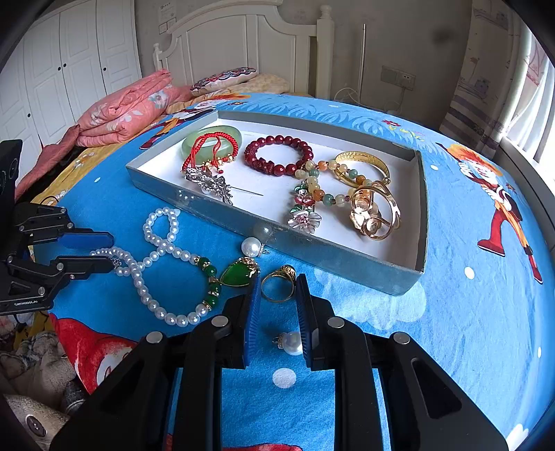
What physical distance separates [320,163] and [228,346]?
17.4cm

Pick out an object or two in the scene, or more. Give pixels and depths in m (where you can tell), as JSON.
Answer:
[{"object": "silver brooch", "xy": [212, 184], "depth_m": 0.185}, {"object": "large single pearl", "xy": [250, 247], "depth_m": 0.140}, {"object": "multicoloured bead strand", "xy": [326, 187]}, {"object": "enamel flower brooch", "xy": [305, 219], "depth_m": 0.149}, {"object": "gold ring", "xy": [278, 284]}, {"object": "green pendant", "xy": [239, 274], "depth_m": 0.134}]

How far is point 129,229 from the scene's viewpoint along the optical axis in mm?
169

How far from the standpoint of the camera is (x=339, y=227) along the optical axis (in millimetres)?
160

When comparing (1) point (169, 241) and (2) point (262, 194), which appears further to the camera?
(2) point (262, 194)

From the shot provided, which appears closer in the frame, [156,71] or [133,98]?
[133,98]

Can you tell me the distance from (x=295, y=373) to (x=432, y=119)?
3.967ft

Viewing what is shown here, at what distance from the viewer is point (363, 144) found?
0.22 meters

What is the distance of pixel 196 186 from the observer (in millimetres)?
199

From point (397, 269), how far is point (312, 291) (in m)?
0.05

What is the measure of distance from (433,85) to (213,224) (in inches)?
45.96

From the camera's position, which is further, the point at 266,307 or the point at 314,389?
the point at 266,307

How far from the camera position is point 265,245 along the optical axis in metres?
0.15

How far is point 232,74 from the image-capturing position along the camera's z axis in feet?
2.77

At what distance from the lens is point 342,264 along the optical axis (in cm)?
12.2

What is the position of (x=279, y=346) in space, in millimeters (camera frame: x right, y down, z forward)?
(0, 63, 102)

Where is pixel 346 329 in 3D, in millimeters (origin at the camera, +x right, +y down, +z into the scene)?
(26, 38, 73)

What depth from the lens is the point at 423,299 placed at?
4.60 inches
